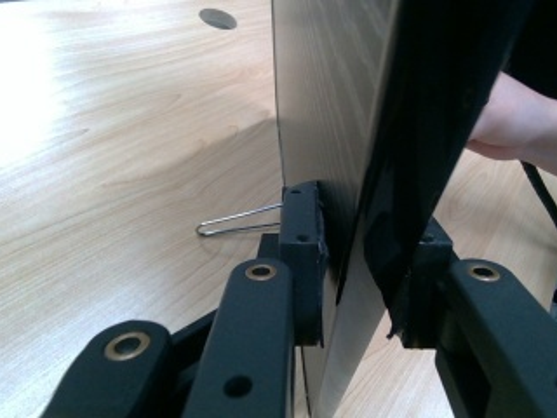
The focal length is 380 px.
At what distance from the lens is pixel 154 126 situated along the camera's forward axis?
1.152 ft

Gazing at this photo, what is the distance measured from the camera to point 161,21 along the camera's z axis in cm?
45.8

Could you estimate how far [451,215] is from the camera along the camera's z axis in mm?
397

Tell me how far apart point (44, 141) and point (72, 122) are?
0.029 metres

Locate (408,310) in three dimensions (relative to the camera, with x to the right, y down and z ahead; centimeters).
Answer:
(2.8, 2.2, 8.0)

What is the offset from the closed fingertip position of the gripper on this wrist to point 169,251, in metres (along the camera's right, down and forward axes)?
(-0.097, 0.029, 0.170)

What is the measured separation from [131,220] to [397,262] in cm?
25.0

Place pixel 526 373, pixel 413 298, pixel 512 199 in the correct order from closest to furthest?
1. pixel 526 373
2. pixel 413 298
3. pixel 512 199

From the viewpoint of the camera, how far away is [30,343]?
8.78 inches

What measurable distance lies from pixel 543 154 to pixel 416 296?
0.305m

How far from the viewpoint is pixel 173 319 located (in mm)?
251

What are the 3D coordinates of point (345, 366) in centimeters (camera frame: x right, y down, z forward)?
(2.2, 5.0, 11.9)

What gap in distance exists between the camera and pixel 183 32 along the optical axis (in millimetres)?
459

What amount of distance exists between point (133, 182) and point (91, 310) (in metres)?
0.107

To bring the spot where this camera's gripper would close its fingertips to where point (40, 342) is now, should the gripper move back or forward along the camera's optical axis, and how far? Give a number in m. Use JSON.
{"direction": "forward", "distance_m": 0.114}

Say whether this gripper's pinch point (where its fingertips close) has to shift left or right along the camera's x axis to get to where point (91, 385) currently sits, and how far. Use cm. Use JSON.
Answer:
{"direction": "left", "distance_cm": 4.5}

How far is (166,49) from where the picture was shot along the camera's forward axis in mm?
428

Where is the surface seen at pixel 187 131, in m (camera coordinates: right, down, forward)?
(-0.084, -0.072, 0.359)

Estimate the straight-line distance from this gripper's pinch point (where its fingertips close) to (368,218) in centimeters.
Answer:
4.5

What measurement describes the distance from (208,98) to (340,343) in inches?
13.55

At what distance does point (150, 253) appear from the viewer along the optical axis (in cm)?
27.5

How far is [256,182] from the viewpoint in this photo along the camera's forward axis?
1.134ft

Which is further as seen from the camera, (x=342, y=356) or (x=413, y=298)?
(x=342, y=356)

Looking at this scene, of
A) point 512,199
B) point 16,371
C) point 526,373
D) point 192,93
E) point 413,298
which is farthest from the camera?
point 512,199

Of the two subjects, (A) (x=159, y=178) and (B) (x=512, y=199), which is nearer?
(A) (x=159, y=178)

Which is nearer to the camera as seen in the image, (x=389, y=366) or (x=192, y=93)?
(x=389, y=366)

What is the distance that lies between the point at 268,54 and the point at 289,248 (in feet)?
1.479
